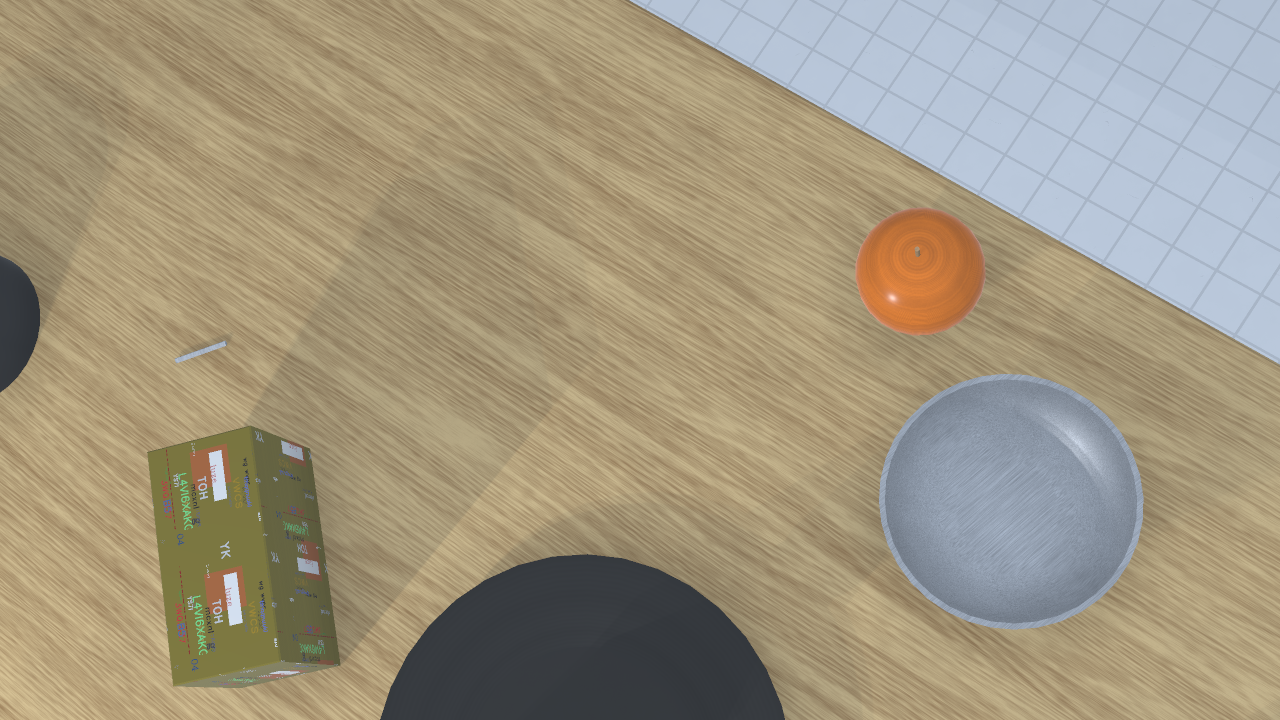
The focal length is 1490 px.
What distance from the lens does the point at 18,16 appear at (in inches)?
39.92

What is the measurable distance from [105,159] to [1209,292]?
1.240 metres

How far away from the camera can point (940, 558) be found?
78.9 centimetres

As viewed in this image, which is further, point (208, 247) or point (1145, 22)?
point (1145, 22)

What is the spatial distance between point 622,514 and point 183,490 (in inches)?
9.59

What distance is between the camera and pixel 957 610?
0.746m

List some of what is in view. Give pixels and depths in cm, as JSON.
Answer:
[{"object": "box", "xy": [241, 560], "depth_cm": 80.4}]

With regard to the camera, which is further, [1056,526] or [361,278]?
[361,278]

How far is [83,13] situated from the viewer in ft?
3.290

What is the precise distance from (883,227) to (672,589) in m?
0.227

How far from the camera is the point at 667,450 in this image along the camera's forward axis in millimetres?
847

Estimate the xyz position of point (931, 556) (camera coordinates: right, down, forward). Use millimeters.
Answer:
(154, 104, 787)

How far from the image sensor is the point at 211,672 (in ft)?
2.603

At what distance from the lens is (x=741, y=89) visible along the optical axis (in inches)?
34.92

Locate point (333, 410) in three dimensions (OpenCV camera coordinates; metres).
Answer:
(-0.185, 0.030, 0.898)

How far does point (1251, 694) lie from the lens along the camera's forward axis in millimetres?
753

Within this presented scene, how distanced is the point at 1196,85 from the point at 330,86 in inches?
46.74

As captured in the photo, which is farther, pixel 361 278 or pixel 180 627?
pixel 361 278
